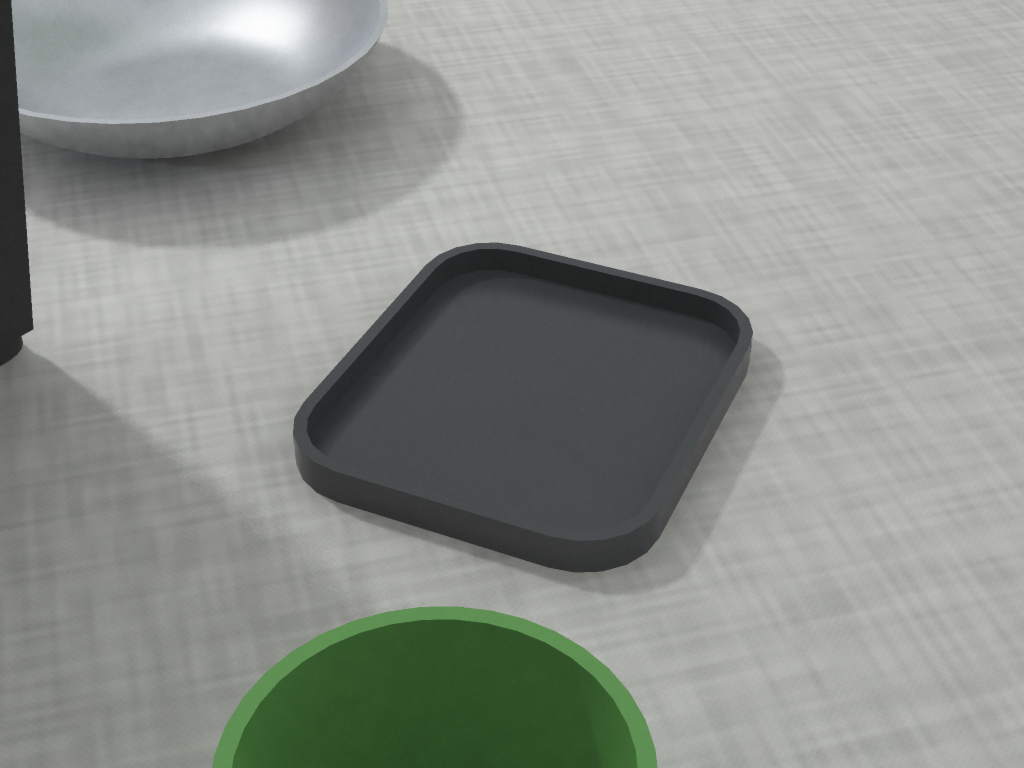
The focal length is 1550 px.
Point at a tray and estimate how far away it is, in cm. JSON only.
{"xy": [528, 405], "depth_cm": 45.6}
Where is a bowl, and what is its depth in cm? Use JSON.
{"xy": [182, 69], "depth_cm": 62.9}
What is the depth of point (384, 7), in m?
0.597
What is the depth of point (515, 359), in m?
0.474
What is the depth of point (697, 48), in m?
0.654
